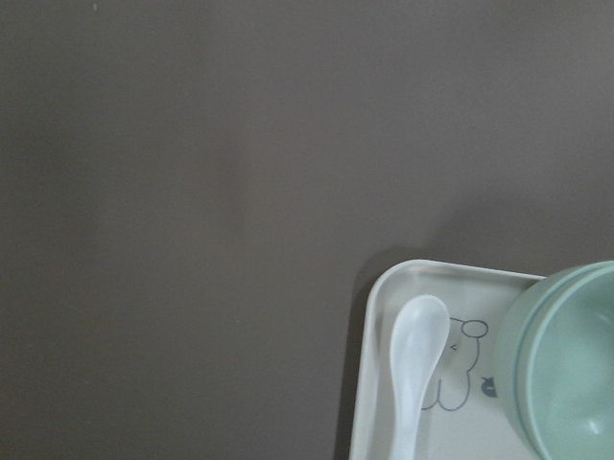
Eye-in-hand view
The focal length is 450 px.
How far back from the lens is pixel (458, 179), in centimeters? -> About 30.3 centimetres
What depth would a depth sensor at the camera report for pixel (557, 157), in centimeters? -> About 31.5 centimetres
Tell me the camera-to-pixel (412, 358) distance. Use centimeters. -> About 28.2 centimetres
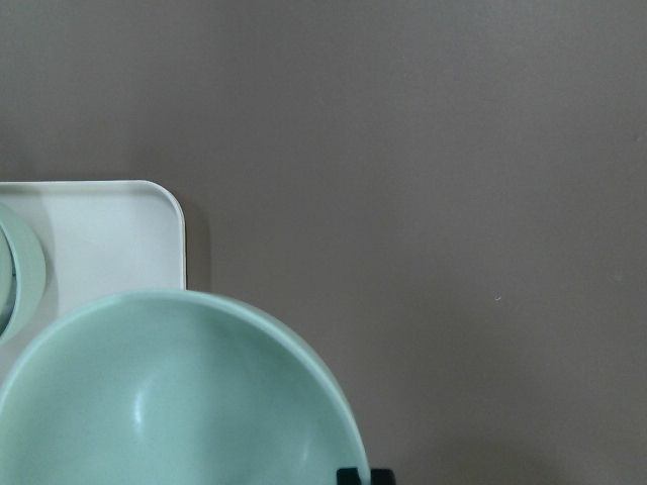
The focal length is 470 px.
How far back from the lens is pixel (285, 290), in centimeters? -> About 35.9 centimetres
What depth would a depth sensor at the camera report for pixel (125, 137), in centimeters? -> About 37.3 centimetres
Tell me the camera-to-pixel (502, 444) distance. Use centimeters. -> About 33.6 centimetres
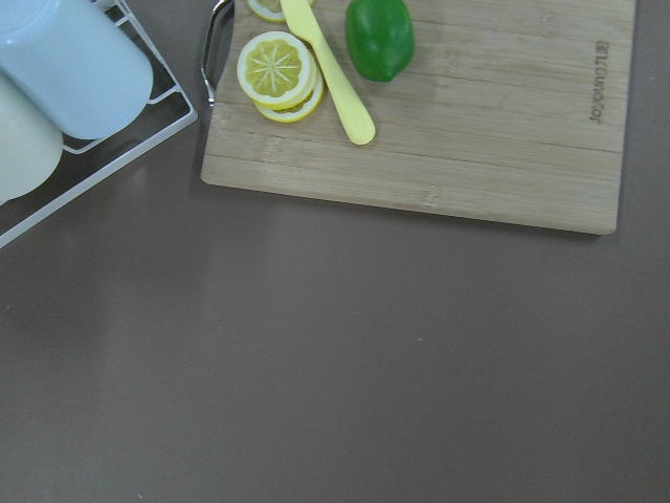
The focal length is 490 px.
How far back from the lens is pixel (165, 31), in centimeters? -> About 42.1 centimetres
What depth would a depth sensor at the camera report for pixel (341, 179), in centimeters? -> About 39.0 centimetres
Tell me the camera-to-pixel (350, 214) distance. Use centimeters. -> About 40.0 centimetres
